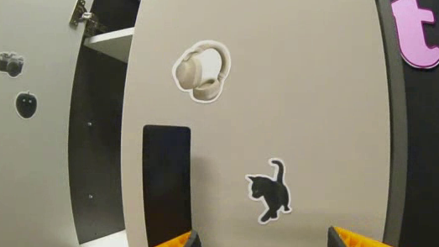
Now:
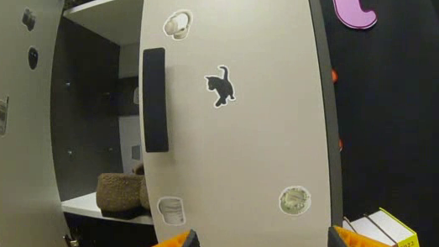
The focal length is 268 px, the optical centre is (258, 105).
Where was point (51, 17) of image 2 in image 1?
[58, 52]
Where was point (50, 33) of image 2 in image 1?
[62, 68]
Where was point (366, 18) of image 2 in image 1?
[430, 56]
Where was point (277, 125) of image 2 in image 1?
hidden
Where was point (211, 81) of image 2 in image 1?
[258, 170]
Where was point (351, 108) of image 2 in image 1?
[410, 160]
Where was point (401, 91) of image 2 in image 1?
out of view
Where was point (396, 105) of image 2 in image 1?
out of view
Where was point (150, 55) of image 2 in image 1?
[174, 129]
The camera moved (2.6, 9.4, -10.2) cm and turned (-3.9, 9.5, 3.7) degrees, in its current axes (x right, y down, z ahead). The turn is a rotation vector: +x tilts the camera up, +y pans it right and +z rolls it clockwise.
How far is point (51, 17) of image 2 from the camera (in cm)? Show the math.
Match in image 1: (58, 52)
Lens distortion: too large to triangulate
Depth ~ 40.5 cm
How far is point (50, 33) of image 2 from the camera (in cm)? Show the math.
Match in image 1: (62, 68)
Lens distortion: too large to triangulate
Depth ~ 41.0 cm
